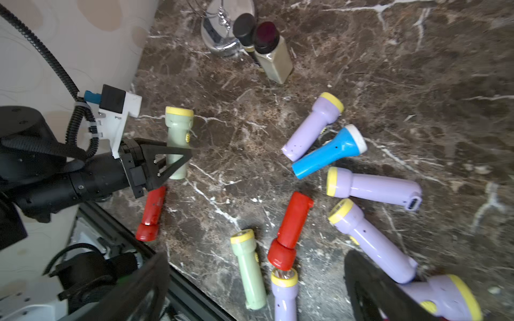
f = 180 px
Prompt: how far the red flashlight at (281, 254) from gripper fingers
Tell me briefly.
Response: Roughly 23 centimeters.

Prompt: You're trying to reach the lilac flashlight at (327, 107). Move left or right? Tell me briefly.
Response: I'm going with right.

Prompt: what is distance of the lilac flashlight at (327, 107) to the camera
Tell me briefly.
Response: Roughly 29 centimeters from the viewpoint.

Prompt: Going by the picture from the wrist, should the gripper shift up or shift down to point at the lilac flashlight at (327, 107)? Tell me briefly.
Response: Go up to aim at the lilac flashlight at (327, 107).

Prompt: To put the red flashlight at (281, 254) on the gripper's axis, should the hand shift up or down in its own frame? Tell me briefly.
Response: Move the gripper down.

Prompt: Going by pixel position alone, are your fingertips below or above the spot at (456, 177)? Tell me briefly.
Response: The fingertips appear below the spot at (456, 177) in the photo.

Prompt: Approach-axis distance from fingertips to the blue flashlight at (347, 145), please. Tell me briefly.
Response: 20 centimeters along the approach axis.

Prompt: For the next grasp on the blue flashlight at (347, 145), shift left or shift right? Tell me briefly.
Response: Easy: right.

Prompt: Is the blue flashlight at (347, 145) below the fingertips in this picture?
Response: No.

